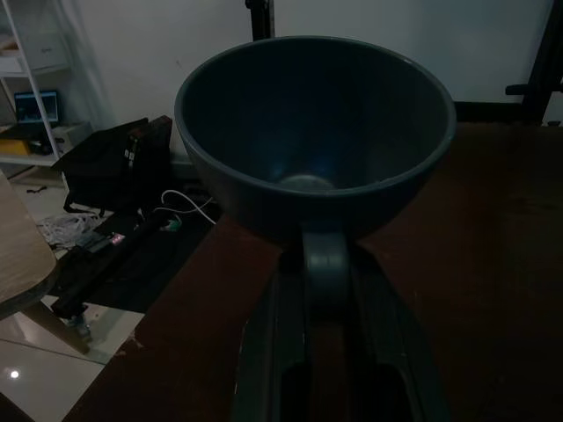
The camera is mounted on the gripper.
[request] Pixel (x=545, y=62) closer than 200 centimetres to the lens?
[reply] yes
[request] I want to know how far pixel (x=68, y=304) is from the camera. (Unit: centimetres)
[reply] 107.6 centimetres
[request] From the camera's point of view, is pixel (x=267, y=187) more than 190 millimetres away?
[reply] no
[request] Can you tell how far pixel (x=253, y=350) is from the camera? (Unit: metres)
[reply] 0.070 metres
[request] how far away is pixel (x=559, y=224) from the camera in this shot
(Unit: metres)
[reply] 0.324 metres
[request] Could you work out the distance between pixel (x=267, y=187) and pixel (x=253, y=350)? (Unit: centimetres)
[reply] 3.8 centimetres
